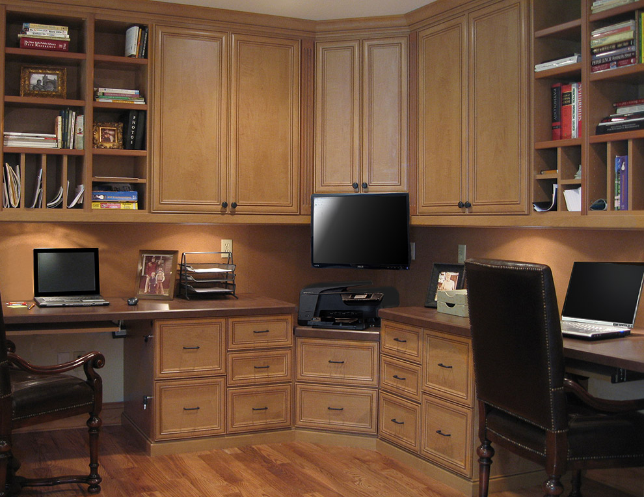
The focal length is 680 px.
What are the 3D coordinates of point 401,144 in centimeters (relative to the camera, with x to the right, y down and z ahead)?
(44, -58, 378)

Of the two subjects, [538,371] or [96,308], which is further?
[96,308]

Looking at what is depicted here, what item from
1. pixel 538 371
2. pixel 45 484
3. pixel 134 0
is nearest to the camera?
pixel 538 371

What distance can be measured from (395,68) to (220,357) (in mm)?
1856

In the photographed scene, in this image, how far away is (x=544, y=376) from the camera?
229 centimetres

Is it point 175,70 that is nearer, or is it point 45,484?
point 45,484

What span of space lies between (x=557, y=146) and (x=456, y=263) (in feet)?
3.29

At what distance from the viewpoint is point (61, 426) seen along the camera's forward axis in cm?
387

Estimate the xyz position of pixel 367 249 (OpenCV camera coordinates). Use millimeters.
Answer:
(262, 4, 3859)

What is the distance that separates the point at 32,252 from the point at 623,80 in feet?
10.2

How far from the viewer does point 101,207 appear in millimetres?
3596

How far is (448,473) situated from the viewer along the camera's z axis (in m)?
3.10

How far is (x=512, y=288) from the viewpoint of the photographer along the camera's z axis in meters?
2.35

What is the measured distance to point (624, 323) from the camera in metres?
2.78

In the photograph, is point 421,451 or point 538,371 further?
point 421,451

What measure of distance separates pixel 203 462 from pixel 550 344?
6.29 ft

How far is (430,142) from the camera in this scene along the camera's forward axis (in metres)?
3.62

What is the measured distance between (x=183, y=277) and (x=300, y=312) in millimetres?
722

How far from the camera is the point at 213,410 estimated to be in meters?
3.56

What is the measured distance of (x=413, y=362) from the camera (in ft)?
10.9

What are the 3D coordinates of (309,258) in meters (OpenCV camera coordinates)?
(-0.08, 0.06, 4.36)

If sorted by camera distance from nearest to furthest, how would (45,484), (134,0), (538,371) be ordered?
(538,371) < (45,484) < (134,0)

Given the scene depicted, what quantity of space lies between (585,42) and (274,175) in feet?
5.90
